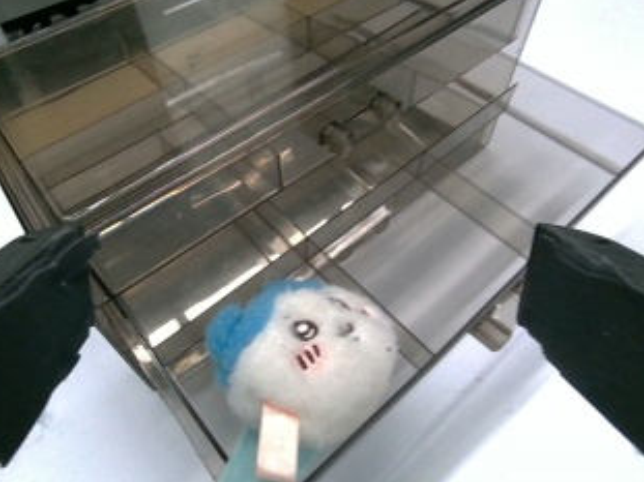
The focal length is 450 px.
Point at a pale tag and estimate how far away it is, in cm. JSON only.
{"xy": [280, 423], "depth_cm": 11.7}
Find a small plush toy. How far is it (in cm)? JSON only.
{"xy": [301, 346], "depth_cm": 12.7}
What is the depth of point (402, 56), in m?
0.17
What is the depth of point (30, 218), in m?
0.12
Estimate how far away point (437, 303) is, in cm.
21.3
